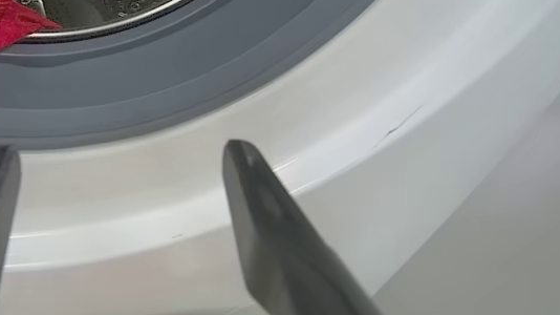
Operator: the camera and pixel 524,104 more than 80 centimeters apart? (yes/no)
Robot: no
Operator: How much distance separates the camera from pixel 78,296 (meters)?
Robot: 0.33 meters
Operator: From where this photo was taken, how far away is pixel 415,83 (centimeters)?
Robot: 30 centimeters
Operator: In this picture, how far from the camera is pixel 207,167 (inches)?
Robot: 12 inches
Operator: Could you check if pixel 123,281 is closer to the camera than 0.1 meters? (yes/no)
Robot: no
